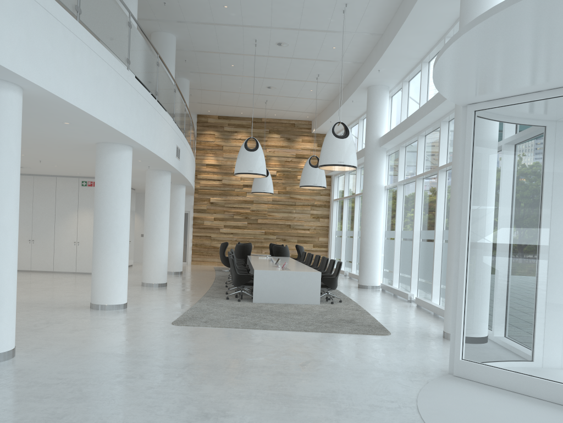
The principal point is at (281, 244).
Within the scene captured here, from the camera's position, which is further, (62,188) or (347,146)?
(62,188)

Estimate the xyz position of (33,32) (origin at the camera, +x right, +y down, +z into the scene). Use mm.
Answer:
(-2710, -2322, 5335)

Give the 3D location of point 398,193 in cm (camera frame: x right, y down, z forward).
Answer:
(337, -150, 1405)

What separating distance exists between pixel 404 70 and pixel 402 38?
2.16m

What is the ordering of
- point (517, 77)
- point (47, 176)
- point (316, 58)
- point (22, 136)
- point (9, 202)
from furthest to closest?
point (47, 176) > point (316, 58) > point (22, 136) > point (9, 202) > point (517, 77)

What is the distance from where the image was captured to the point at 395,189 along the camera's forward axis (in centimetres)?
1479

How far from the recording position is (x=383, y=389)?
5.04 metres

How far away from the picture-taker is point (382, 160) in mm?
14757

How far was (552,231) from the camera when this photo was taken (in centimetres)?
490

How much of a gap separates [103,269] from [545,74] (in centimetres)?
759

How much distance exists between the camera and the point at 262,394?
472 centimetres

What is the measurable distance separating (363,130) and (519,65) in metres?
14.7

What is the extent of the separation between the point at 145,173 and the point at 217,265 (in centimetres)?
938

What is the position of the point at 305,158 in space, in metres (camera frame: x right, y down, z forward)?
(1.08, -3.90, 22.05)

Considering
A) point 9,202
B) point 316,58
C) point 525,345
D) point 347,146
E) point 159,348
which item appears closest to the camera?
point 525,345

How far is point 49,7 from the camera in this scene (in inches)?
221

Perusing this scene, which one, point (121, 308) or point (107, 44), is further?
point (121, 308)

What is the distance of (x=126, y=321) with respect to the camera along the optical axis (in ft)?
26.5

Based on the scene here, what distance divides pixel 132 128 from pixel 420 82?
7588 mm

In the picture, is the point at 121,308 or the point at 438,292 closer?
the point at 121,308

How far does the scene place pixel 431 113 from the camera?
1054 centimetres

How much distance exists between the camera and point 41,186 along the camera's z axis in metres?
15.4

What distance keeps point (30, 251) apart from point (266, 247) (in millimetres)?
9812
